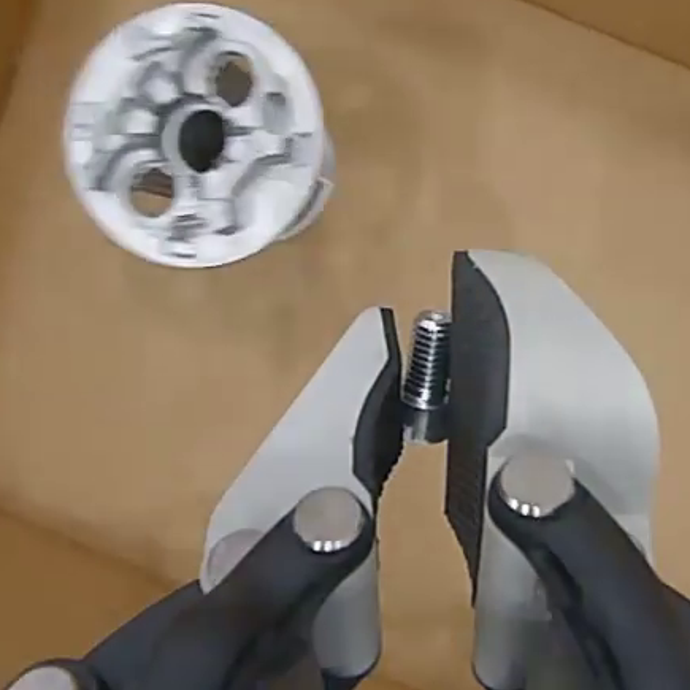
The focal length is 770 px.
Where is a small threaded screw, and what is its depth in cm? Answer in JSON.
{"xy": [422, 394], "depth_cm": 11.2}
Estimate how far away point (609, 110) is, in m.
0.217
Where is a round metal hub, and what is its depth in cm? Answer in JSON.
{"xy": [197, 143], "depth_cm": 16.3}
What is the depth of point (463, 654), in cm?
22.8
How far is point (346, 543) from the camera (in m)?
0.080
